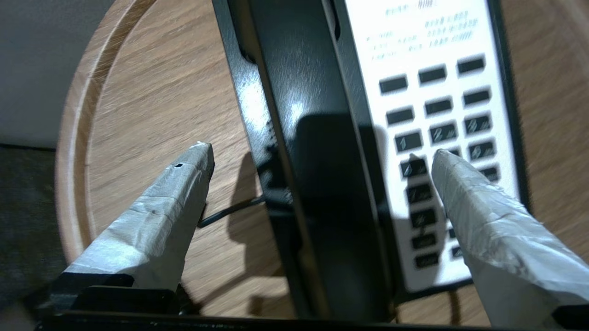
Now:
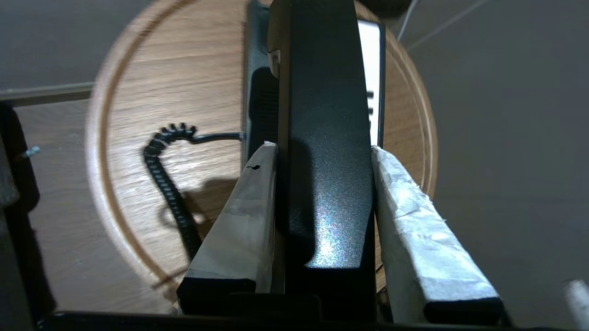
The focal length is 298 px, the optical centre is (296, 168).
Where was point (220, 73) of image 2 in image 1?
[215, 96]
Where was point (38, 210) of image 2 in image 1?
hidden
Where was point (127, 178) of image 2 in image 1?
hidden
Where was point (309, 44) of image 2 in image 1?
moved
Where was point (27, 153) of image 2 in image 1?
hidden
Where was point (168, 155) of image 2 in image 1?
hidden
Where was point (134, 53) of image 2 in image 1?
[95, 104]
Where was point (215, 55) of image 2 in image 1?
[202, 70]
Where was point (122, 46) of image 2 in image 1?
[74, 101]
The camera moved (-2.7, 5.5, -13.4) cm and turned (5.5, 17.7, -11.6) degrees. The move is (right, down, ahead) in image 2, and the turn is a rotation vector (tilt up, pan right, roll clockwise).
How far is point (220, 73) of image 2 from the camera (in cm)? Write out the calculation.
In image 1: (215, 96)
Lens distortion: small
With the camera's turn undone = (215, 96) rotated by (-5.5, -17.7, 11.6) degrees = (124, 92)
Shift in x = 124 - 220 = -96 px
Pixels from centre = 124 - 296 = -172 px
Depth = (focal length × move right - pixels from centre × move ahead) / shift = (298 × (-2.7) - (-172) × (-13.4)) / (-96) = (-804.6 - 2304.8) / (-96) = -3109.4 / (-96) = 32.4 cm
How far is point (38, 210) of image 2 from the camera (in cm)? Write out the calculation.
In image 1: hidden, so can't triangulate
Depth ≈ 66.8 cm
